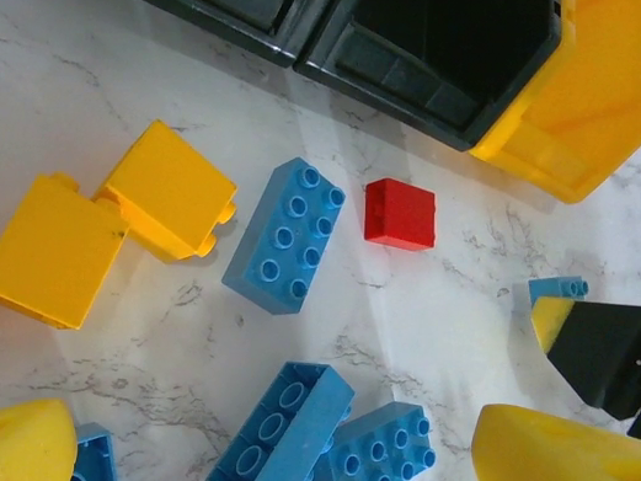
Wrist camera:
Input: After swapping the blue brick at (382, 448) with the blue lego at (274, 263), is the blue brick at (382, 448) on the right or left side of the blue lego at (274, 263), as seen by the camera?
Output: Left.
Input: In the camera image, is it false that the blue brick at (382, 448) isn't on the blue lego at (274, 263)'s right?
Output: Yes.
